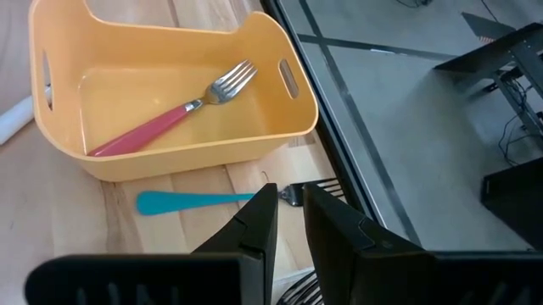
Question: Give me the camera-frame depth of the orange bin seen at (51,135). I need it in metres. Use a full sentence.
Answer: The image puts the orange bin at a depth of 0.154 metres.

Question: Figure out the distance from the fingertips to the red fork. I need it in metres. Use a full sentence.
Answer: The separation between the fingertips and the red fork measures 0.192 metres.

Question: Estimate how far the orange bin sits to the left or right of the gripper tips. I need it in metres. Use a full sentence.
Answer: For the fingers to line up with the orange bin, the hand should shift 0.134 metres left.

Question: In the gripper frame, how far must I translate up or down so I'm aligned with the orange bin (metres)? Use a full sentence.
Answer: Measured in the wrist cam image, the orange bin's vertical distance from the end effector's aim line is 0.009 metres up.

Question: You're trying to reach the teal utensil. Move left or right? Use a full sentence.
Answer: In this image, the teal utensil sits on the gripper's left.

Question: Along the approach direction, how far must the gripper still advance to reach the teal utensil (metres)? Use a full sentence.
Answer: Ignoring sideways offset, the teal utensil is ahead of the fingertips along the gripper's pointing direction by 0.117 metres.

